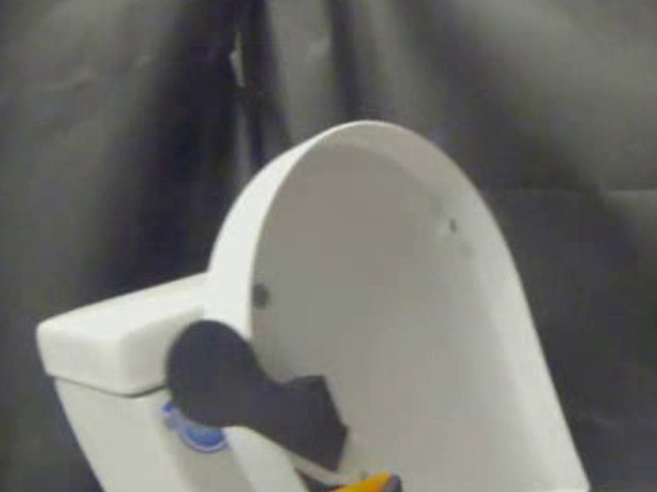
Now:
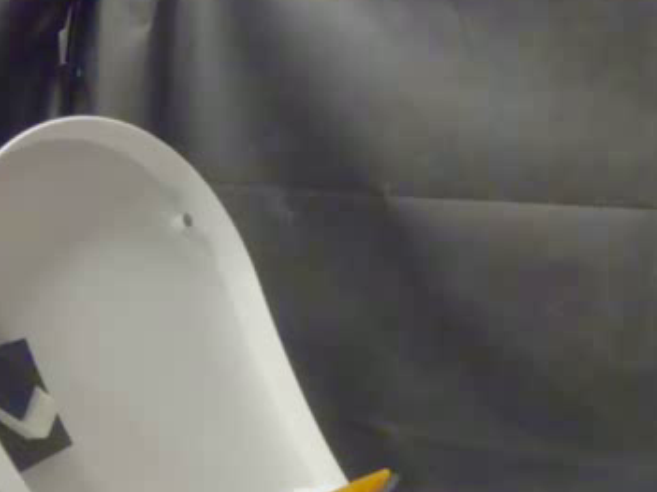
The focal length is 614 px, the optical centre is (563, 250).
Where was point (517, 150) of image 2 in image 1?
out of view
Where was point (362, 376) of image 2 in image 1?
[587, 370]
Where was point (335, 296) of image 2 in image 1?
[558, 292]
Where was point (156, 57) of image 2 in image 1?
[340, 70]
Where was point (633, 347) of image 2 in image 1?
out of view
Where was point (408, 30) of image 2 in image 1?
[599, 23]
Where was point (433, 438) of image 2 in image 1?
out of view
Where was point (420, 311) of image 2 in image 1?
[646, 302]
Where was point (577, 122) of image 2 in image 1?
out of view
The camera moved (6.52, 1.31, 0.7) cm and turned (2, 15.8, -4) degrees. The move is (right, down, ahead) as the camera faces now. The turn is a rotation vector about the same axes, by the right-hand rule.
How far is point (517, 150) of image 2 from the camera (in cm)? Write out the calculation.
Match in image 1: out of view, so can't triangulate
Depth ≈ 70.4 cm
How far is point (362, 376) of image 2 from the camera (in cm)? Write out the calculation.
Match in image 1: (587, 370)
Lens distortion: too large to triangulate
Depth ≈ 76.6 cm
